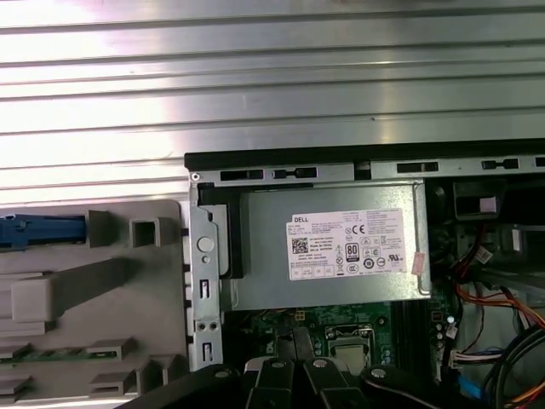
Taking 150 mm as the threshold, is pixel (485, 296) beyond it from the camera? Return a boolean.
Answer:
True
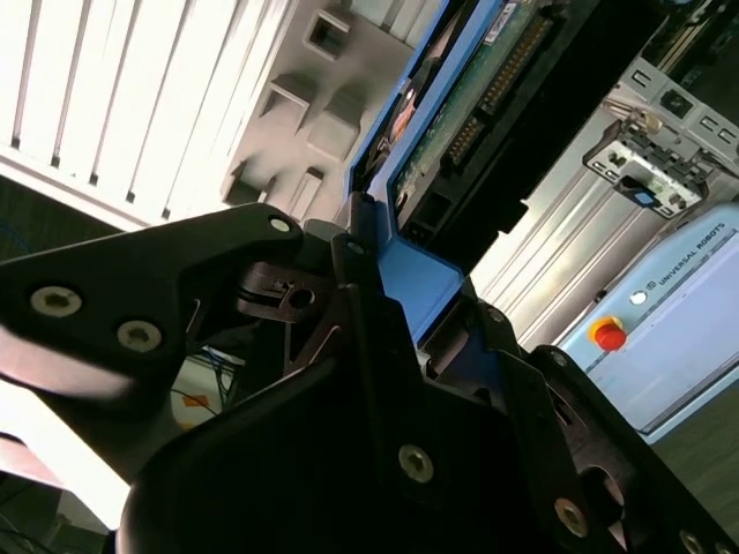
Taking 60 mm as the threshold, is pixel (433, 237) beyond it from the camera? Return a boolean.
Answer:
True
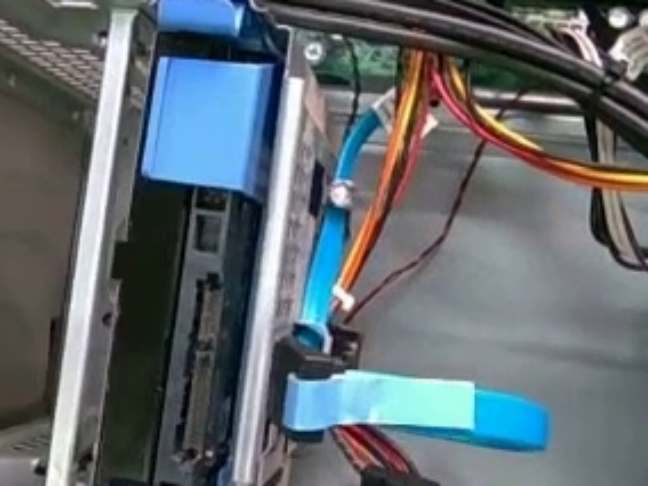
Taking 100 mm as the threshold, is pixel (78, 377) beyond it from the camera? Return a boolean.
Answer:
True
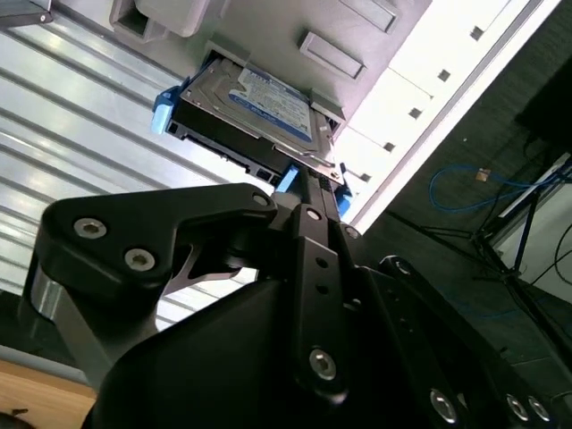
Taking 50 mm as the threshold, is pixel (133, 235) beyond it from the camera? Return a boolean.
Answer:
True
